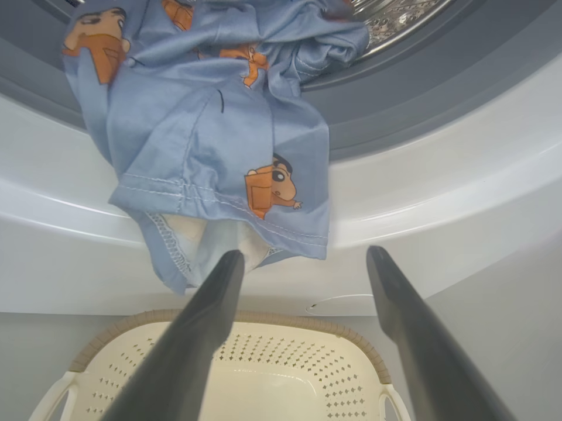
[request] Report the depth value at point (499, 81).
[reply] 14.4 centimeters
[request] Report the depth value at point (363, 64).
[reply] 17.0 centimeters
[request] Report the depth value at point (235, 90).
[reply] 15.1 centimeters
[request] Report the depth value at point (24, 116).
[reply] 17.1 centimeters
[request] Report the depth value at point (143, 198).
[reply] 14.7 centimeters
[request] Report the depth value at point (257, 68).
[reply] 16.0 centimeters
